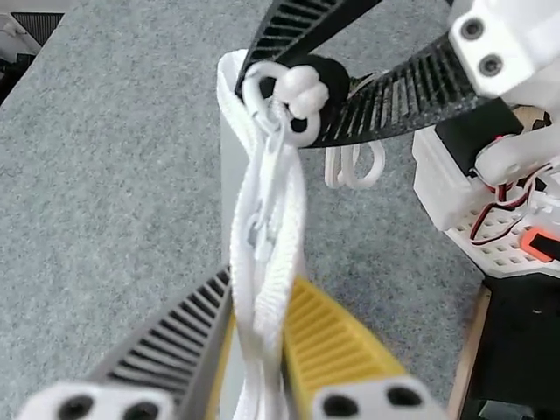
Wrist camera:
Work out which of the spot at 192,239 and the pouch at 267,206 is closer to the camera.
Pretty sure it's the pouch at 267,206.
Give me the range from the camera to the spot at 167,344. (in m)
I'd estimate 0.090 meters.
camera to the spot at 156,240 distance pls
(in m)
The spot at 156,240 sits about 0.321 meters away.
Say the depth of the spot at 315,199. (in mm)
Looks like 299 millimeters.
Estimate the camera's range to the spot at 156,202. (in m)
Close to 0.331 meters.
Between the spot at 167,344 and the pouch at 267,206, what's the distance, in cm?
Just about 4.2 centimeters.
